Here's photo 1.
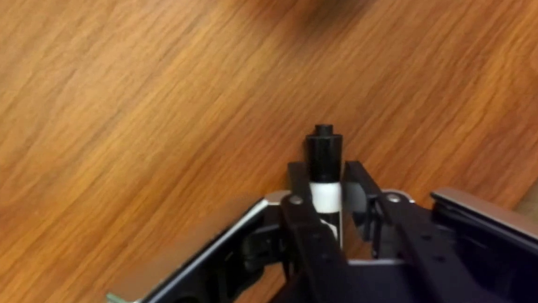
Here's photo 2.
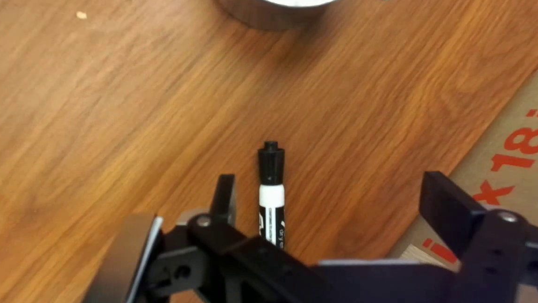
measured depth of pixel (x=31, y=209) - 22 cm
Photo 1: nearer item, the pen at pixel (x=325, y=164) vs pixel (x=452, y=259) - Pixel (x=452, y=259)
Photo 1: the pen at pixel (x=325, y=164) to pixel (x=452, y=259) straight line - 8 cm
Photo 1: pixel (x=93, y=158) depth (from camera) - 17 cm
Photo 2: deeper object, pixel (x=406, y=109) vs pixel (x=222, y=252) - Pixel (x=406, y=109)
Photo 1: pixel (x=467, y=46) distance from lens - 18 cm
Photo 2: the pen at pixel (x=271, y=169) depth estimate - 22 cm
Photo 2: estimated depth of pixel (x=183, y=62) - 22 cm
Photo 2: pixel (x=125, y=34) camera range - 21 cm
